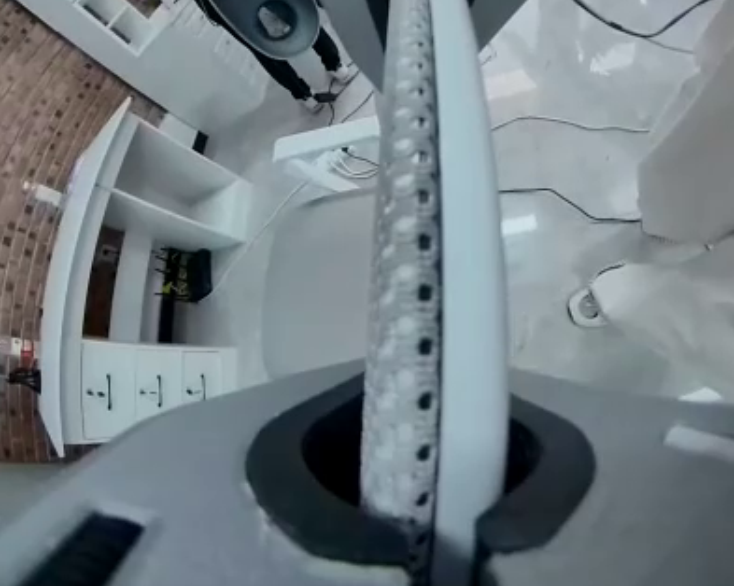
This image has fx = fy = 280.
How much further from the lens than the spot at (523, 56) is the spot at (221, 351)?
a: 31 centimetres
b: 47 centimetres
c: 108 centimetres
d: 71 centimetres
b: 47 centimetres
Report the depth value at the spot at (566, 27).
a: 66 centimetres
b: 34 centimetres
a: 66 centimetres
Tell me the distance from the viewpoint to the spot at (533, 204).
a: 75 centimetres
b: 46 centimetres
a: 75 centimetres
Please compute the straight-line distance between the spot at (566, 27) and the spot at (533, 204).
a: 156 centimetres
b: 91 centimetres
b: 91 centimetres
